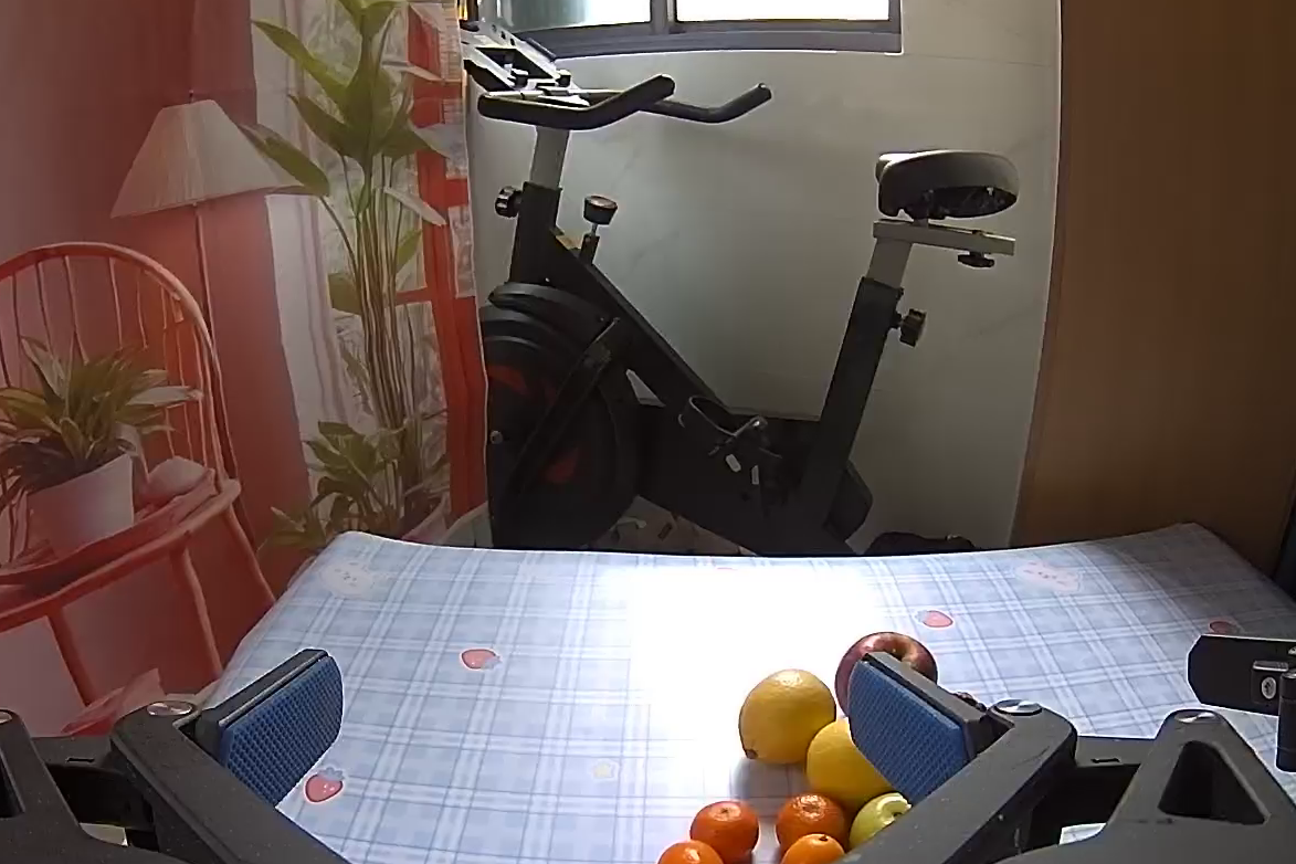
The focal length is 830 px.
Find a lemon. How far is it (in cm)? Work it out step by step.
Location: (789, 706)
Opposite edges: (752, 757), (814, 675)
Span in the image = √((814 - 752)² + (757 - 675)²) = 103 px
Actual span ≈ 6.1 cm
Depth = focal length · actual span / span in the image = 830 · 6.1 / 103 = 49.2 cm
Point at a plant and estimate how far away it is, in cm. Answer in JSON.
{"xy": [90, 411], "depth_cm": 78.8}
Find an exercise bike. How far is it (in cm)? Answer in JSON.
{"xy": [575, 441], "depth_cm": 144.3}
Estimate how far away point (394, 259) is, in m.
1.153
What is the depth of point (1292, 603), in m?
0.553
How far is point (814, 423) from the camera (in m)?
1.233
